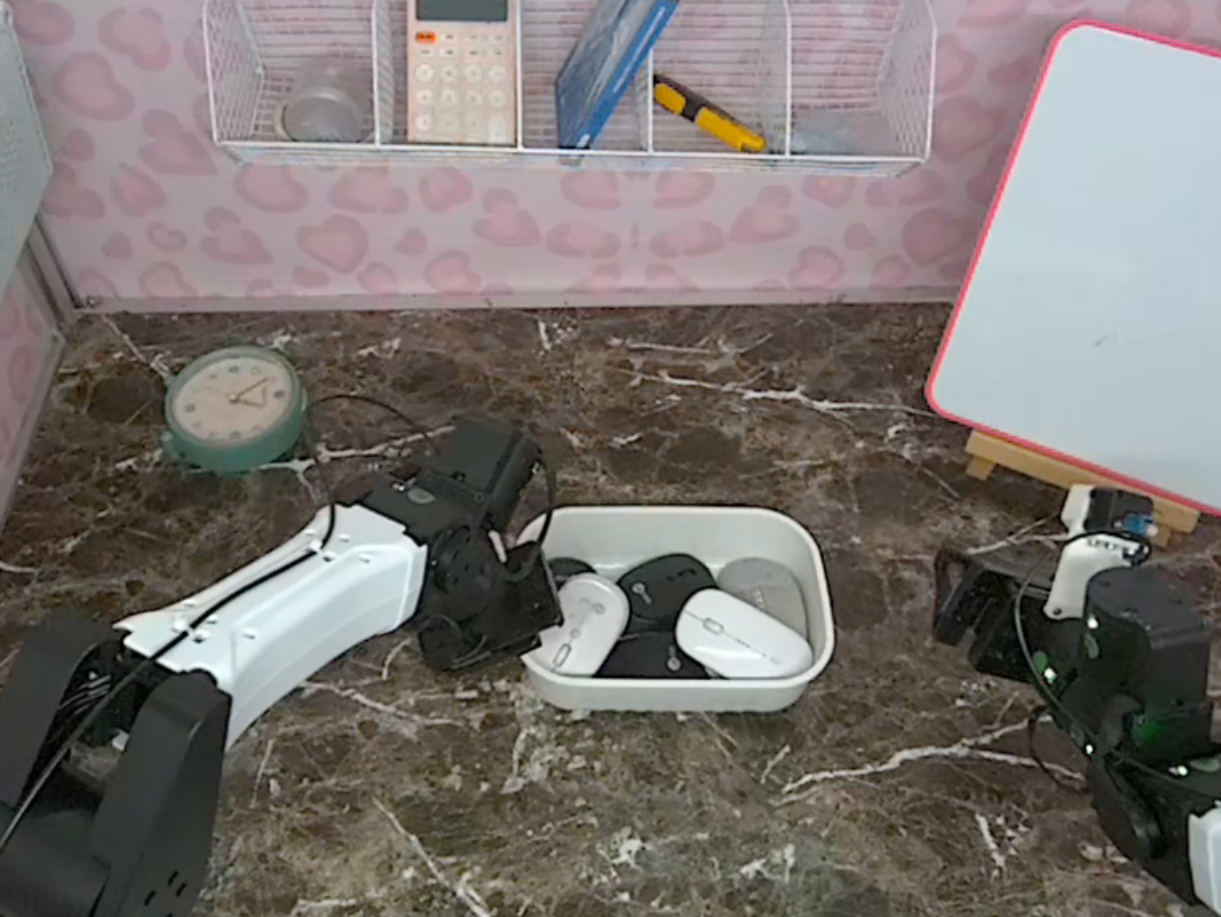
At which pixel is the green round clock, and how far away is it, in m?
(231, 411), 1.117 m
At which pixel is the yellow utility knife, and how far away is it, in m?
(705, 117), 0.988 m
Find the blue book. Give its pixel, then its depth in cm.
(600, 68), 92.9 cm
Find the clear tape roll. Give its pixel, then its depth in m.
(314, 114), 0.996 m
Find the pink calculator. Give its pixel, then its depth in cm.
(460, 37), 96.2 cm
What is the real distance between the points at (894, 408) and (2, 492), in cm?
85.5
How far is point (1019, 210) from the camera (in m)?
0.98
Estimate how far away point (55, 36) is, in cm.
104.5
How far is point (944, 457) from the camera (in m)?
1.11
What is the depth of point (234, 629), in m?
0.54
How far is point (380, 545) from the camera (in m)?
0.63
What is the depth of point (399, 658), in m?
0.98
